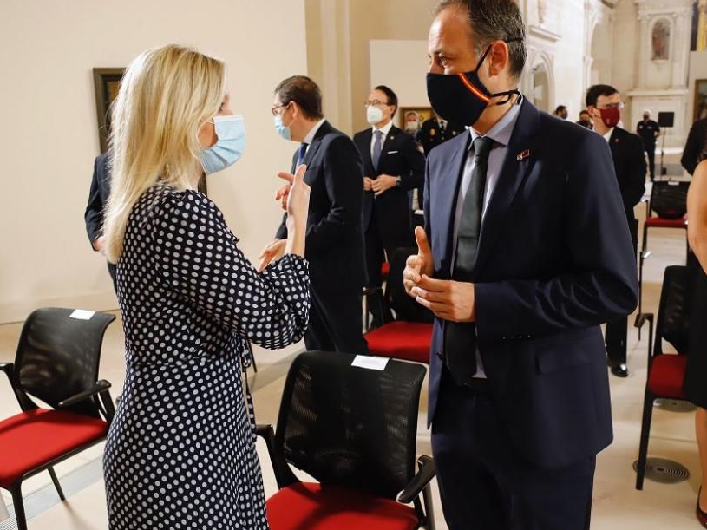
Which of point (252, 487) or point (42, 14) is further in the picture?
point (42, 14)

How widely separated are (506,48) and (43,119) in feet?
19.6

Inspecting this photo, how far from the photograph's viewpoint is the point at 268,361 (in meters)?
5.32

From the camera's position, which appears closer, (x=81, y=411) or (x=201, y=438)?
(x=201, y=438)

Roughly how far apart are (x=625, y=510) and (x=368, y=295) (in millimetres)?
1851

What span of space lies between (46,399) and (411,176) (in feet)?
11.1

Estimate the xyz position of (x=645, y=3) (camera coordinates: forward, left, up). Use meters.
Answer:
(22.74, -9.68, 8.64)

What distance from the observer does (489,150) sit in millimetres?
1633

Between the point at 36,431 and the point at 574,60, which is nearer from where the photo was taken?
the point at 36,431

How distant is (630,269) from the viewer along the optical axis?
1503 mm

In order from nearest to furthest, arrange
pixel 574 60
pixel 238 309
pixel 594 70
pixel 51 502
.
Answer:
pixel 238 309 → pixel 51 502 → pixel 574 60 → pixel 594 70

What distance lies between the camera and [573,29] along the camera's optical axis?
660 inches

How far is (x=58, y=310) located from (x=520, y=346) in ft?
7.51

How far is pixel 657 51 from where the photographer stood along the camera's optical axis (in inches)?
911

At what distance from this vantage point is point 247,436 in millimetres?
1657

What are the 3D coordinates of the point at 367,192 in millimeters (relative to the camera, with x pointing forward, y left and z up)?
(5628, -114, 589)

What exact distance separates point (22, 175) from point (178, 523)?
19.2 ft

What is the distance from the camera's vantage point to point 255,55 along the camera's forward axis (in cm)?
718

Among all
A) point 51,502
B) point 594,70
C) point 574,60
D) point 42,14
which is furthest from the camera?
point 594,70

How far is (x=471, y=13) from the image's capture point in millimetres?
1540

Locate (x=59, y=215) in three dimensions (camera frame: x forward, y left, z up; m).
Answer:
(6.74, 2.80, 0.47)

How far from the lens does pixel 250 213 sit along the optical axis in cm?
744

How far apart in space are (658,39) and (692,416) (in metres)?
22.4
